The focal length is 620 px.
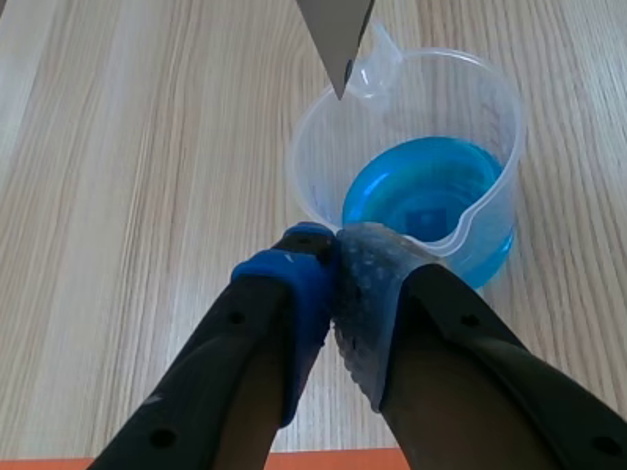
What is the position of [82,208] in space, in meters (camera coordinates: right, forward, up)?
(-0.162, 0.426, 0.019)

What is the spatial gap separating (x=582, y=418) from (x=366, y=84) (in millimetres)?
222

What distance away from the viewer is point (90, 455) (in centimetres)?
32.5

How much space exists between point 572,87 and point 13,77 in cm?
46.2

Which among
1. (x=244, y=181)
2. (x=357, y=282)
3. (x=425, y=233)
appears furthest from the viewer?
(x=244, y=181)

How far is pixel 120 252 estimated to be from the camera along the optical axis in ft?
1.28

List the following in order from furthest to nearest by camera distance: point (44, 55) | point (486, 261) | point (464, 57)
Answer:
point (44, 55) → point (486, 261) → point (464, 57)

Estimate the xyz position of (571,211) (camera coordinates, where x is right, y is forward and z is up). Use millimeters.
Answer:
(122, 302, 11)

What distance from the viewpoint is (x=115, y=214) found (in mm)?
410

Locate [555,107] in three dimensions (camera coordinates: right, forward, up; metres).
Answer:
(0.126, 0.332, 0.066)

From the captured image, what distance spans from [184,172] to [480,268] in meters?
0.21

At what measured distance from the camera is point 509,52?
36.1 cm

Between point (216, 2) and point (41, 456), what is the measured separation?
352 mm

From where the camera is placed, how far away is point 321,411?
11.55 inches

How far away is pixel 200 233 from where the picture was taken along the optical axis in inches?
14.79

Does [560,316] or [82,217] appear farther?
[82,217]

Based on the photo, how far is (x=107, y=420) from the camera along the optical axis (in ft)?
1.09

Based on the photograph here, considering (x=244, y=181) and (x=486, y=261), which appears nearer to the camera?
(x=486, y=261)

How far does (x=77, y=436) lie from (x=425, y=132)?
0.25 m

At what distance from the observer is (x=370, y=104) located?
0.28 meters

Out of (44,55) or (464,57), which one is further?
(44,55)

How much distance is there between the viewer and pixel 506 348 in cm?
8.5

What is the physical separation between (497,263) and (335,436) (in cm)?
10.8
